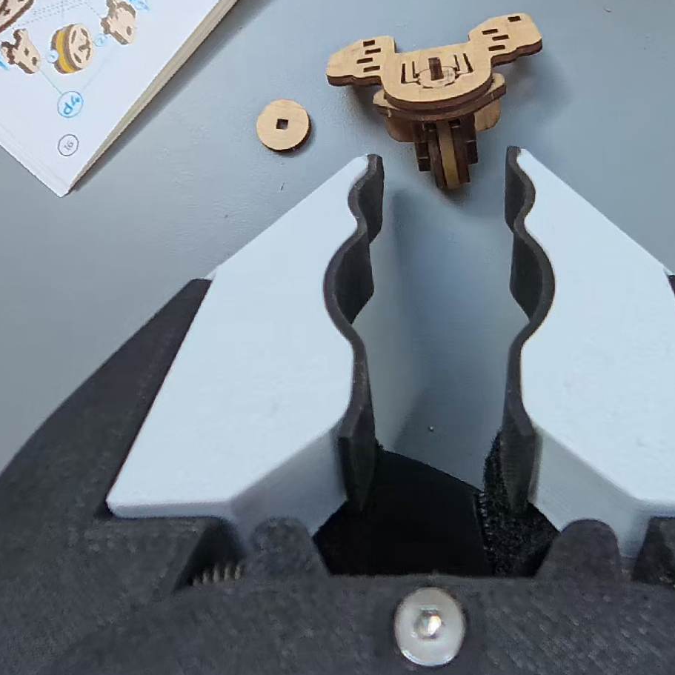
Query: the depth at the spot at pixel (x=540, y=326)?
A. 82 mm
B. 157 mm
Result: A
Query: Please determine how far apart the spot at pixel (x=379, y=250) and the spot at pixel (x=303, y=594) are.
A. 67 mm
B. 110 mm
Result: B
Query: Is the distance from the camera to the spot at pixel (x=303, y=594) greater than the distance to the spot at pixel (x=518, y=210)?
A. Yes
B. No
Result: B
Query: Distance, the spot at pixel (x=540, y=326) to the spot at pixel (x=238, y=240)?
A. 105 mm
B. 223 mm
Result: A
Query: i need the depth for the spot at pixel (x=390, y=241)
A. 158 mm
B. 346 mm
Result: A
Query: What's the range from the camera to the spot at pixel (x=569, y=90)?
A. 247 mm
B. 146 mm
C. 703 mm
D. 416 mm
Result: B
Query: Less than 87 mm from the camera: is that where the spot at pixel (x=238, y=240) is?
A. No
B. Yes
Result: A
